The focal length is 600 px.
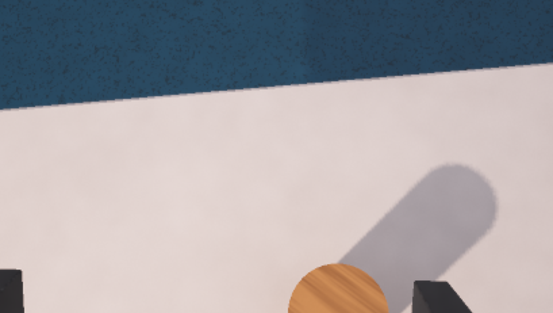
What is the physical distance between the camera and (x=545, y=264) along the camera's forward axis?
27.8cm

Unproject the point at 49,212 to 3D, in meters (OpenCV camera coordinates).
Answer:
(-0.117, 0.028, 0.309)

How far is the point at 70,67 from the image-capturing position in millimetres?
1087

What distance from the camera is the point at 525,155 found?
11.49 inches

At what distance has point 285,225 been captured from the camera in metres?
0.29

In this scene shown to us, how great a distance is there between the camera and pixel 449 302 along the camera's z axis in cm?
11.9

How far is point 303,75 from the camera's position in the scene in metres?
1.04

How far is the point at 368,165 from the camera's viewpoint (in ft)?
0.98

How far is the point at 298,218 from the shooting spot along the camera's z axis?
0.29m

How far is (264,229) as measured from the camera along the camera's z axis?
0.30m
